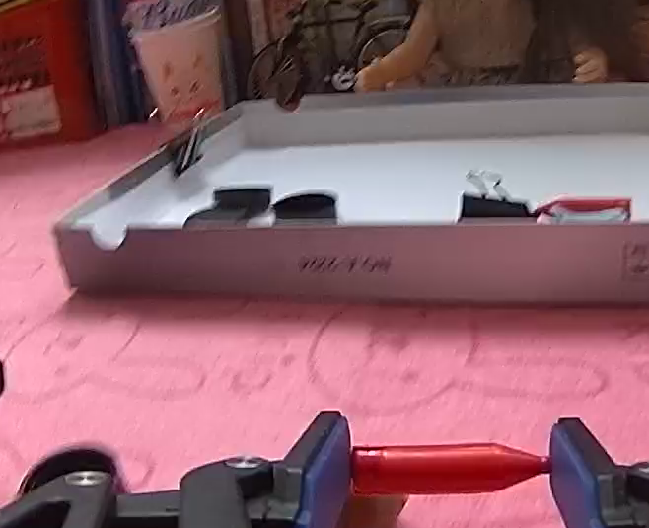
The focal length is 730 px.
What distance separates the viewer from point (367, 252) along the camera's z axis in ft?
0.94

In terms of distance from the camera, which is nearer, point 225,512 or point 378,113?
point 225,512

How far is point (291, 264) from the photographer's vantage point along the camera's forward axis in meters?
0.30

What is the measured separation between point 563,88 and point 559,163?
0.07 m

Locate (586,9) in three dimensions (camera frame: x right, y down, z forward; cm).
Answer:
(17.7, -17.8, 46.5)

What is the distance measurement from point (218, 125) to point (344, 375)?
0.29m

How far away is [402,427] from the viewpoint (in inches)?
8.84

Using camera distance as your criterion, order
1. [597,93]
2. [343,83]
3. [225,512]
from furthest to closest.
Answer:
[343,83] → [597,93] → [225,512]

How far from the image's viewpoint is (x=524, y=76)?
507mm

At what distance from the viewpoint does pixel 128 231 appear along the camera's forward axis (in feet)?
1.05

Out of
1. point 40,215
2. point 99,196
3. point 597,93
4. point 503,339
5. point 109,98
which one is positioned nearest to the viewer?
point 503,339

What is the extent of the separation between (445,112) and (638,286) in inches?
9.90

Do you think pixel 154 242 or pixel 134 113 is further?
pixel 134 113

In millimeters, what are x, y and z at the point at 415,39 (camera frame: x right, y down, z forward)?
(66, -170, 537)

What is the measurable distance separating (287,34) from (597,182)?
36.2 centimetres

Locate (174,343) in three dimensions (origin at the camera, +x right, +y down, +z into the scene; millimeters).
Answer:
(-61, 32, 291)

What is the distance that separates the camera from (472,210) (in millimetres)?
339

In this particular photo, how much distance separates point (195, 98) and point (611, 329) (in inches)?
17.73

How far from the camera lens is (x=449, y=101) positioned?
1.569 ft

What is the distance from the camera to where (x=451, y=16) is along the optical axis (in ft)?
1.72

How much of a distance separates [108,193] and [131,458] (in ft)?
0.62

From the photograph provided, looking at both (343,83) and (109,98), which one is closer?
(343,83)

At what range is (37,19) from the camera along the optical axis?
639 mm
